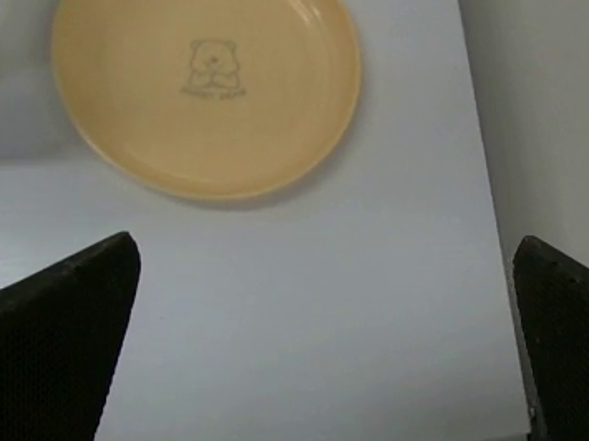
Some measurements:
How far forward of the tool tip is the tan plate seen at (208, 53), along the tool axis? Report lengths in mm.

264

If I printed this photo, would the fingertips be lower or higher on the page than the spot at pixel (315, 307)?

higher

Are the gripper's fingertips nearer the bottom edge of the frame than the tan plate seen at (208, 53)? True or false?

true

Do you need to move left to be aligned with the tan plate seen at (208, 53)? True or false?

true

